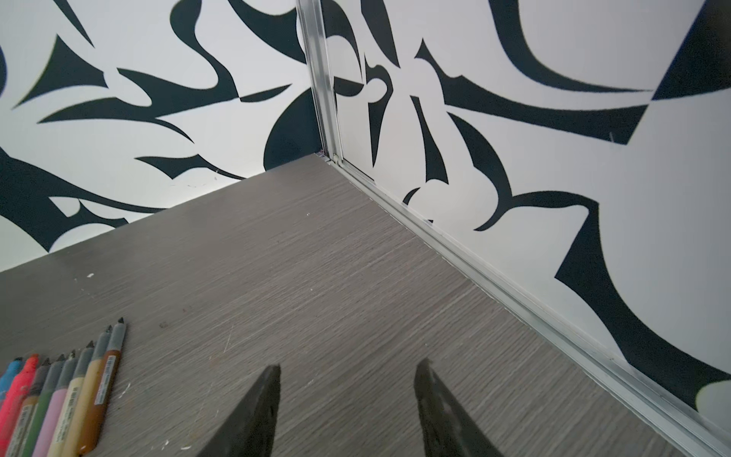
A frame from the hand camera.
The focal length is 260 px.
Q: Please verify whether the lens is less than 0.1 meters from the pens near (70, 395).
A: No.
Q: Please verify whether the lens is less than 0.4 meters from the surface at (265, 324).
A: Yes.
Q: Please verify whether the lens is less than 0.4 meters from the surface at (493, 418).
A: Yes.
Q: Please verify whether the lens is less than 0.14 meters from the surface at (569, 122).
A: No.
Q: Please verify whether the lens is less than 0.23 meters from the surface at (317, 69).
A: No.
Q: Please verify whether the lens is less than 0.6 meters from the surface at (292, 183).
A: Yes.
